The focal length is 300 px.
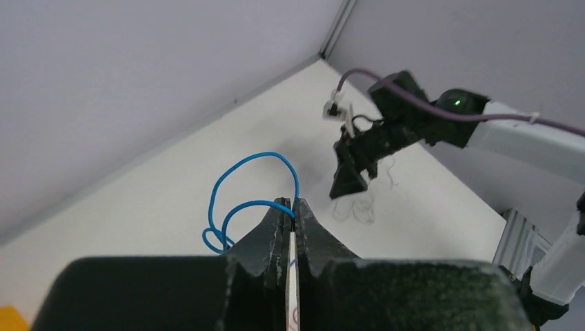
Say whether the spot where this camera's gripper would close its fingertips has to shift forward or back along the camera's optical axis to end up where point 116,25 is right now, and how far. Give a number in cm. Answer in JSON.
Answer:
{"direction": "forward", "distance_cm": 22.0}

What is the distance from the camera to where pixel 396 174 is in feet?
2.568

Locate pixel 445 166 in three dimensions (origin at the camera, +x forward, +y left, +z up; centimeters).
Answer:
(90.3, -45.8, 0.5)

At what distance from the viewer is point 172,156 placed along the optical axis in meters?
0.615

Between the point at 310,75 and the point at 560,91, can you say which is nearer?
the point at 560,91

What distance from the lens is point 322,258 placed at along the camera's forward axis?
0.075 m

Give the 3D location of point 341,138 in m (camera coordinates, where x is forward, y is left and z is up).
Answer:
(0.545, -0.082, 0.054)

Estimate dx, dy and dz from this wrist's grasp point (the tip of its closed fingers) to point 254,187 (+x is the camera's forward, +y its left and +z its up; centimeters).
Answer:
(48.8, 8.9, -2.4)

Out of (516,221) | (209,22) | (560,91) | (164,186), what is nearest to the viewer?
(209,22)

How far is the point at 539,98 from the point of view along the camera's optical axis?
0.657 m

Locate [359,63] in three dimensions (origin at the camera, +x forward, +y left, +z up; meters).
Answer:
(0.906, -0.192, 0.322)

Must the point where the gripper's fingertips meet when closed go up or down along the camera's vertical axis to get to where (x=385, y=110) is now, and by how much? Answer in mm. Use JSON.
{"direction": "up", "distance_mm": 114}

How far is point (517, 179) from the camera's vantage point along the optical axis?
31.05 inches

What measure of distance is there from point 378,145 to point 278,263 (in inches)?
18.58

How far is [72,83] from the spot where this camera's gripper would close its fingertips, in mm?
393

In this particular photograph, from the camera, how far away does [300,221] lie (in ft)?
0.350

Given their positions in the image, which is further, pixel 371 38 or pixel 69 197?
pixel 371 38

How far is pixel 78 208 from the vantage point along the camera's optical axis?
0.510 meters

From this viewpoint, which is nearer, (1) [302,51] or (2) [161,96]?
(2) [161,96]

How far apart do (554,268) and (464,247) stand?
21.3 cm

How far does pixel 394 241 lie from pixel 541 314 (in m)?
0.300

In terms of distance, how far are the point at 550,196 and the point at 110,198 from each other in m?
1.028

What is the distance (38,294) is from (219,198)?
30.9 centimetres

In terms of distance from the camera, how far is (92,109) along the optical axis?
1.422 ft

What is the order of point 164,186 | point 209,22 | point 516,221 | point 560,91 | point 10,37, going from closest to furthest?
point 10,37 < point 209,22 < point 164,186 < point 560,91 < point 516,221

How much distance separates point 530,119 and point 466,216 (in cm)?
47.3

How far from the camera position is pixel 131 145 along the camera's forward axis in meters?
0.557
